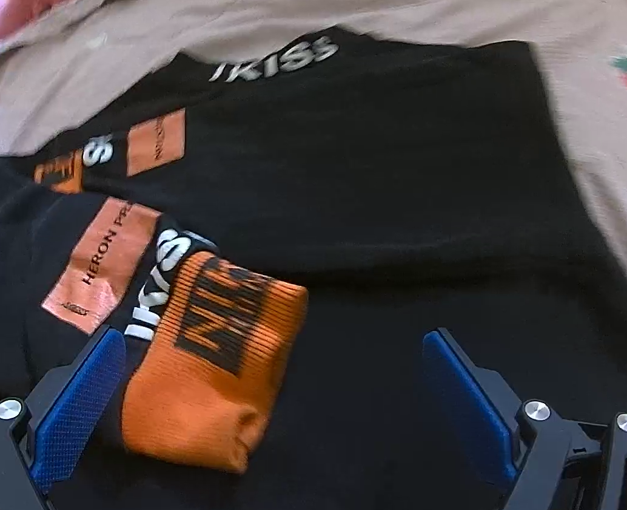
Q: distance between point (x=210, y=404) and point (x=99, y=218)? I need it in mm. 114 mm
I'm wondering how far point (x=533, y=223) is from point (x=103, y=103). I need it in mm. 330 mm
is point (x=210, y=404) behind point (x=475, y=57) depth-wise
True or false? false
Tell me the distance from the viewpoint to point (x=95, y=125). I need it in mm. 240 mm
